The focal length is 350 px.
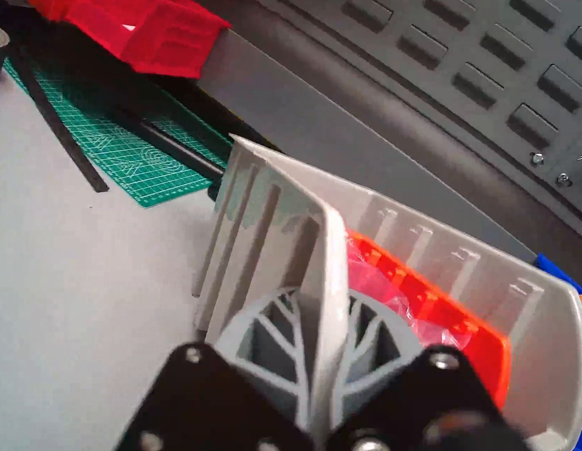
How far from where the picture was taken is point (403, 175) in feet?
1.18

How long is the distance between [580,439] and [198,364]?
0.28 m

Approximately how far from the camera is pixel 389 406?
0.206 feet

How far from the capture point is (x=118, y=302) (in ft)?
0.76

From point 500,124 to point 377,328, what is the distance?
34.4cm

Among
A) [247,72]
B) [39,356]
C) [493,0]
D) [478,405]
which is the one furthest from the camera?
[247,72]

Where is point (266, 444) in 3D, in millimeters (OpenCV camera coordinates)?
(-4, 36, 55)

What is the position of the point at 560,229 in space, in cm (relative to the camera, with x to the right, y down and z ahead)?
(30.6, 0.9, 34.7)

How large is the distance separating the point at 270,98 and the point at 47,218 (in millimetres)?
257

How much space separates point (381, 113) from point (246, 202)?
256mm

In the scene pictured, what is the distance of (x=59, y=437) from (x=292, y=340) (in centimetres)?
15.0

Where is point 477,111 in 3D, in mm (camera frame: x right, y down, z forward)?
(201, -121, 338)

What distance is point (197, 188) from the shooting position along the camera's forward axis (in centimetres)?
38.9

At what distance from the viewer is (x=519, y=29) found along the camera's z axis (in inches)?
11.69

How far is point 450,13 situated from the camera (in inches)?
12.51

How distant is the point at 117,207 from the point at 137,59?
14.7cm

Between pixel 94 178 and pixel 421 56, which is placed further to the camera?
pixel 421 56

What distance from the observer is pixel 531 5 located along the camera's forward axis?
0.28 meters

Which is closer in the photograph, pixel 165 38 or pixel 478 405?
pixel 478 405

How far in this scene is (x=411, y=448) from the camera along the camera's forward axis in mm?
52

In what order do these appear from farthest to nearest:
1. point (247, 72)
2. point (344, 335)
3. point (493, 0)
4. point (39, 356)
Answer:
point (247, 72) > point (493, 0) > point (39, 356) > point (344, 335)

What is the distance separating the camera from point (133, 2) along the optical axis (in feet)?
1.18

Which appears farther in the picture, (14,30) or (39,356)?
(14,30)
